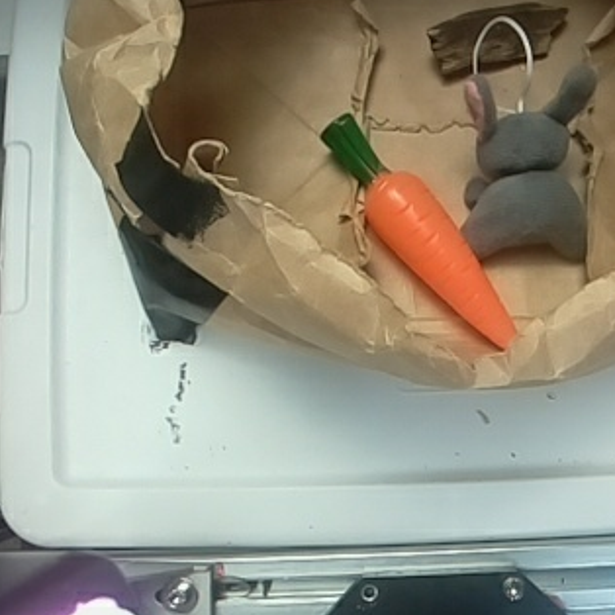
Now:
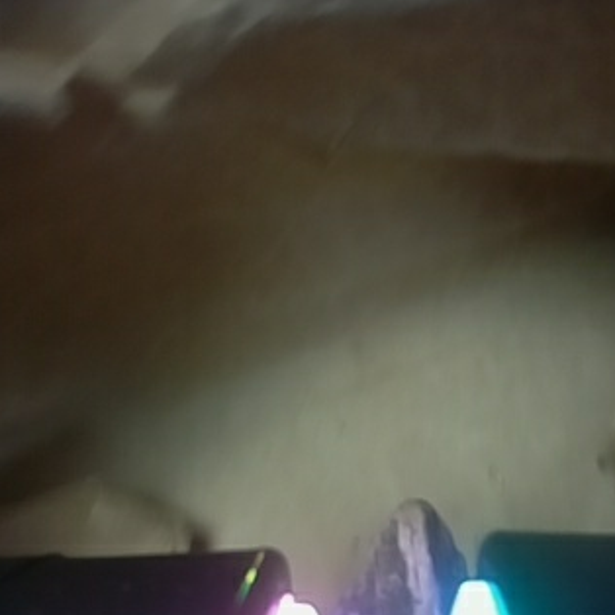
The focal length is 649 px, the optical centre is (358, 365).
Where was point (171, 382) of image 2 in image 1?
out of view
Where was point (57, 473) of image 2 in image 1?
out of view
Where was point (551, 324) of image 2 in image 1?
[570, 6]
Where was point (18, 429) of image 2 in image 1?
out of view
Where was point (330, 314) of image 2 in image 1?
out of view
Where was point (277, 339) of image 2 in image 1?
out of view
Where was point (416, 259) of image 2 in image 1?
out of view
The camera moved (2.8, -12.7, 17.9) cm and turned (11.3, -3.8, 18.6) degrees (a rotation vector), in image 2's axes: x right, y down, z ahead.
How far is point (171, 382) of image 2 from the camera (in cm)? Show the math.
In image 1: out of view, so can't triangulate
Depth by eye ≈ 15.4 cm
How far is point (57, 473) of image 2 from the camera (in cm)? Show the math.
In image 1: out of view, so can't triangulate
Depth by eye ≈ 15.4 cm
